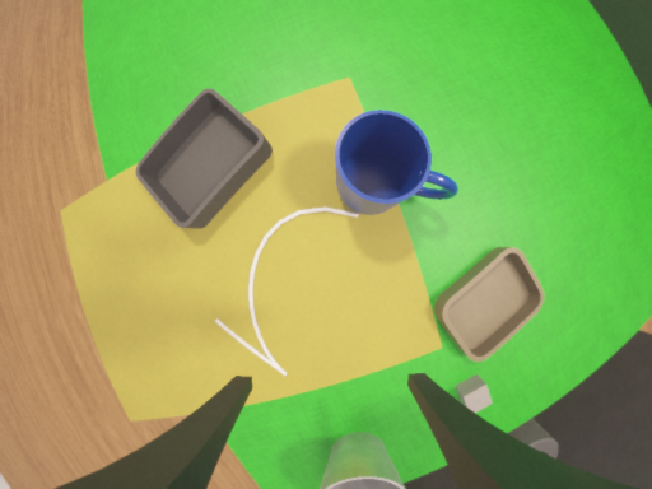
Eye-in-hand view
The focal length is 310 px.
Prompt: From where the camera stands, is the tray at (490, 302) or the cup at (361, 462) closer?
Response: The cup

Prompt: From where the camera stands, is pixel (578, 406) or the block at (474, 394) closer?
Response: The block at (474, 394)

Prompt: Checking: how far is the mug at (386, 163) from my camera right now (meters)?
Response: 0.304 m

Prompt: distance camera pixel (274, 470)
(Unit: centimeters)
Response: 32.3 cm

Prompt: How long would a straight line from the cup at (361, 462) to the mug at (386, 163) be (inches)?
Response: 11.7 in

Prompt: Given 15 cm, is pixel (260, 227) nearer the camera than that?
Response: No

